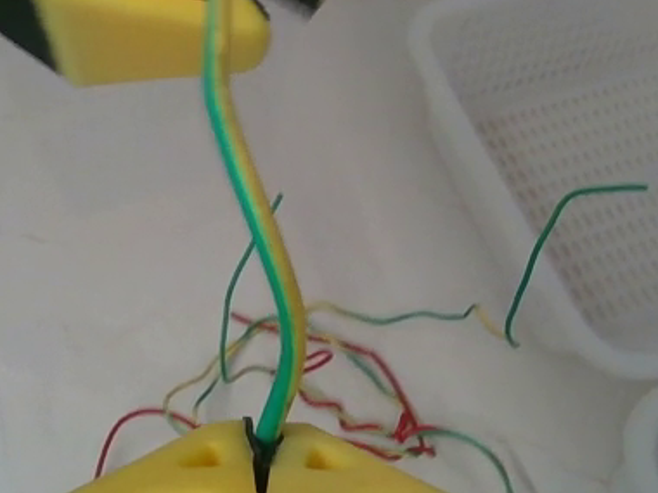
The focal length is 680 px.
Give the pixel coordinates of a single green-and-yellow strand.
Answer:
(253, 203)

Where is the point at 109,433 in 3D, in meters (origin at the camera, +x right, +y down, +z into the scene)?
(-0.134, 0.115, 0.409)

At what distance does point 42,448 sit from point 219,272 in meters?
0.157

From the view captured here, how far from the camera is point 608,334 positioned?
0.476m

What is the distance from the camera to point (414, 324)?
46.8 centimetres

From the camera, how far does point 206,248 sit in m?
0.470

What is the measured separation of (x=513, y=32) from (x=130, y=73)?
42.6cm

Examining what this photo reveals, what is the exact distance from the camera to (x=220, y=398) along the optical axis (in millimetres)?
429

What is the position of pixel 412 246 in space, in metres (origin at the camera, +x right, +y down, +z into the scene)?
(0.058, 0.000, 0.491)

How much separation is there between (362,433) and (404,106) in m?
0.253

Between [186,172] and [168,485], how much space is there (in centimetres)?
43.4

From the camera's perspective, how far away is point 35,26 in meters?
0.104

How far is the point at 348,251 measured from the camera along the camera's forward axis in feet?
1.584

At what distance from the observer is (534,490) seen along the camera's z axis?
0.434 metres

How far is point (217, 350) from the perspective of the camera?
17.37 inches

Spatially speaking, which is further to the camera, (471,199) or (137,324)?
(471,199)

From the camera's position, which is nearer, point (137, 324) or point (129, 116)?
point (137, 324)
